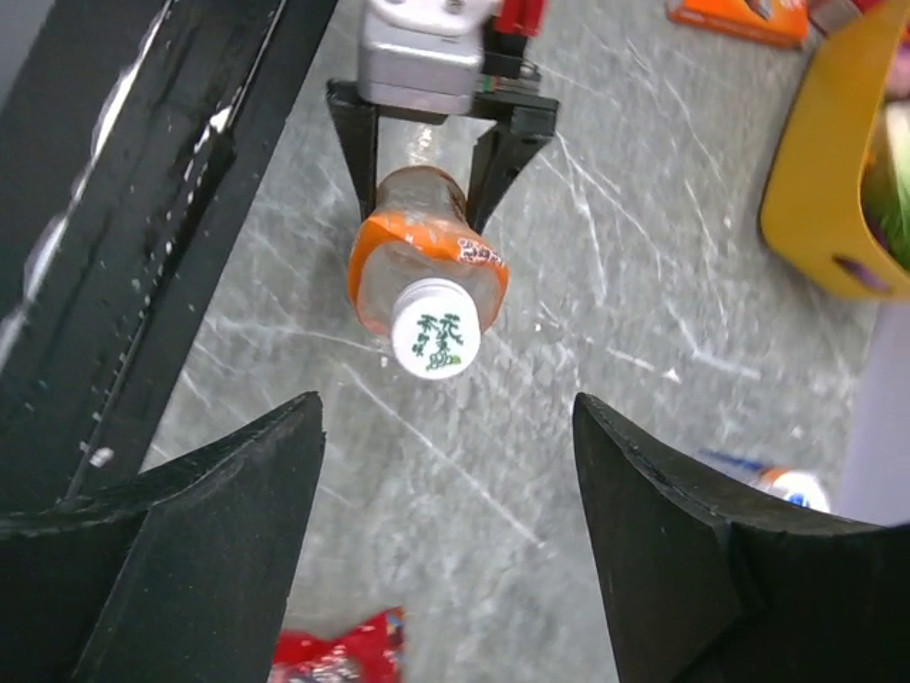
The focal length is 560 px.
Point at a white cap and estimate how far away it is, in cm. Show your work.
Pixel: (434, 313)
Edge pixels: (435, 278), (435, 379)
Size in pixels = 379 - 278 = 101 px
True size: about 3.4 cm
Distance = focal length * true size / size in pixels = 560 * 3.4 / 101 = 18.9 cm
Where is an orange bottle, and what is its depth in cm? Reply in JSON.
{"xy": [428, 283], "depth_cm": 18.9}
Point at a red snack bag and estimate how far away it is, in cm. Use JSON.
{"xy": [364, 655], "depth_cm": 41.4}
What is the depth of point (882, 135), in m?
0.53
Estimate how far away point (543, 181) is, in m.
0.50
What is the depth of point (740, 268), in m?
0.59
